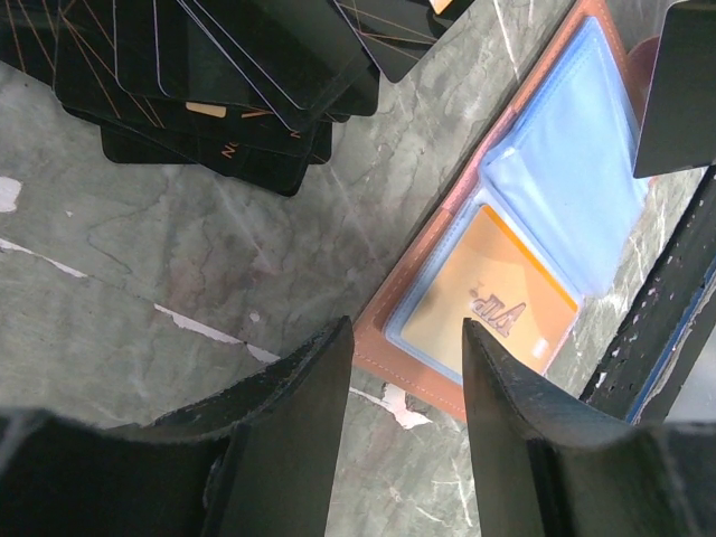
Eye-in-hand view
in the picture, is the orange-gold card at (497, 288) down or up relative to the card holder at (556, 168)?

Down

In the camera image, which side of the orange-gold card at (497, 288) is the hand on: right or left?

Left

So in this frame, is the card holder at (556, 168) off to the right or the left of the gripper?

Right

